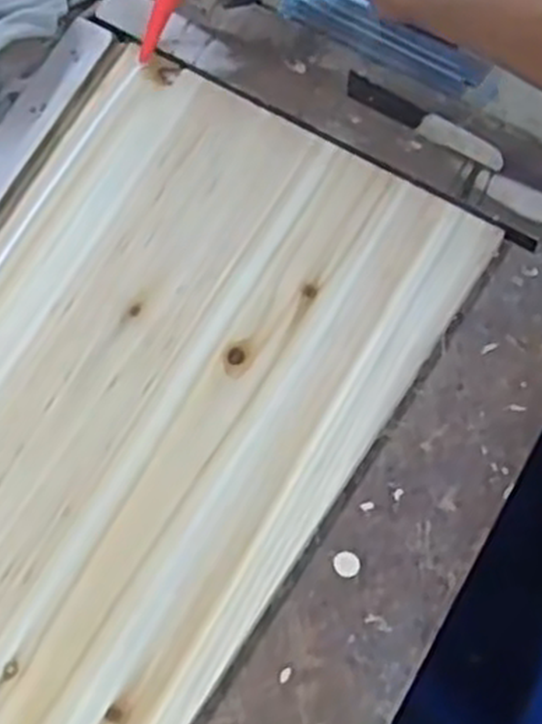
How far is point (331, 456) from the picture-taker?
0.443 metres

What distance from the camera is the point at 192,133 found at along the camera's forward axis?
49.3 cm

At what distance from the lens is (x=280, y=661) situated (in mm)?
425

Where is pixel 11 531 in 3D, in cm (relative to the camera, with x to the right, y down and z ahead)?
(-12.1, 7.9, 44.2)

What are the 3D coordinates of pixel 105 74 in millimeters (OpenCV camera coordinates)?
(-92, -162, 505)

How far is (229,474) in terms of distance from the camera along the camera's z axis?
0.445 m

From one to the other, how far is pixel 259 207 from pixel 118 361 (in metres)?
0.109

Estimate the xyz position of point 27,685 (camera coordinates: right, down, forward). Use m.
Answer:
(-0.108, 0.144, 0.424)

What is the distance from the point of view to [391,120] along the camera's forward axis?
0.475 meters

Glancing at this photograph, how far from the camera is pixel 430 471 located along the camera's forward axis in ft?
1.443

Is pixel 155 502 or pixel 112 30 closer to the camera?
pixel 155 502

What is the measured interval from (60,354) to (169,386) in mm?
58

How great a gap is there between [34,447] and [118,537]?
6.1cm

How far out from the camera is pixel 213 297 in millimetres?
466

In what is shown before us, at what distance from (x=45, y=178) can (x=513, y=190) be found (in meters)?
0.251

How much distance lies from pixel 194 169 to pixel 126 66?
0.249ft

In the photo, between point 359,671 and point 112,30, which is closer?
point 359,671

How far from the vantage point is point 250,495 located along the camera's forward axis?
44.2cm

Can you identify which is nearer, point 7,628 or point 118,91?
point 7,628

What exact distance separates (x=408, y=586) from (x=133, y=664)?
0.131 metres

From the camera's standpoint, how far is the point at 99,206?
484 mm
